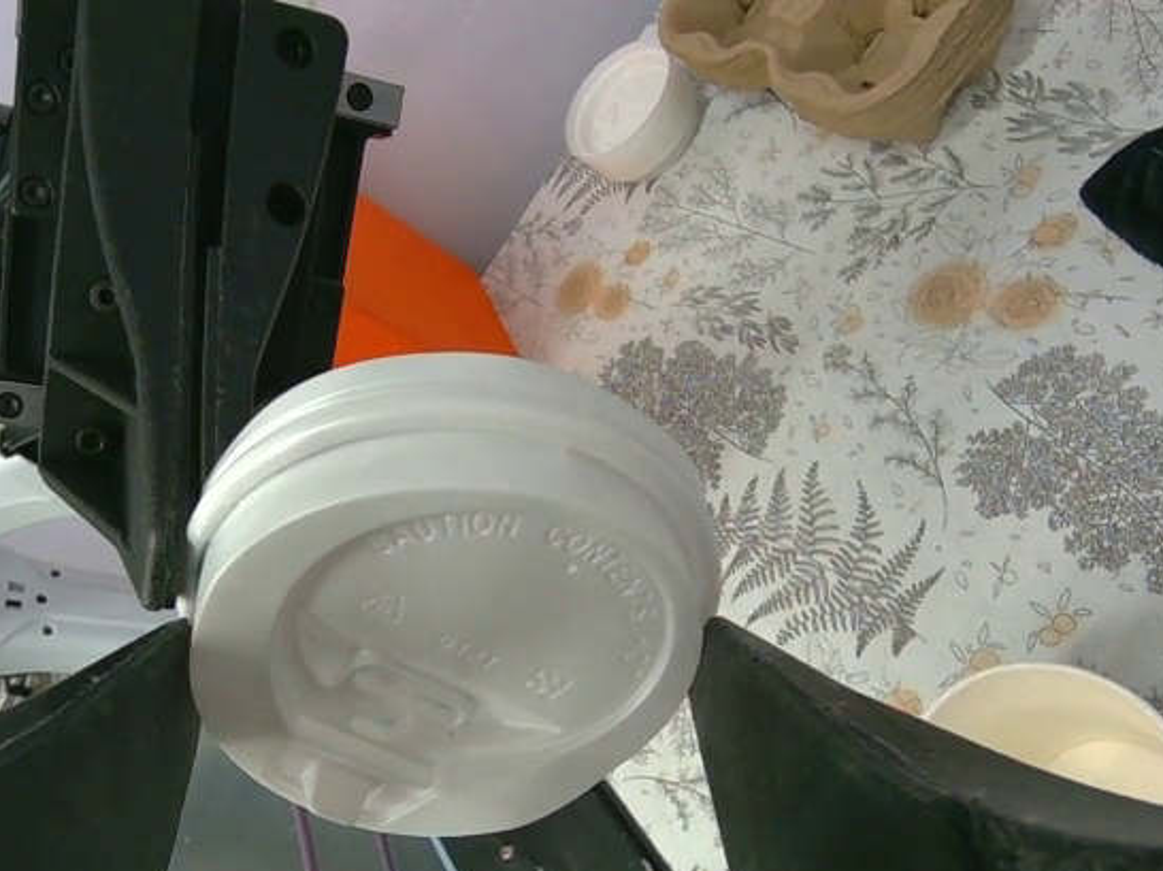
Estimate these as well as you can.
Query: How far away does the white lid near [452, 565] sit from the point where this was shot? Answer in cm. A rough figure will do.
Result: 12 cm.
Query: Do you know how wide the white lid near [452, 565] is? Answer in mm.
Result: 74 mm.
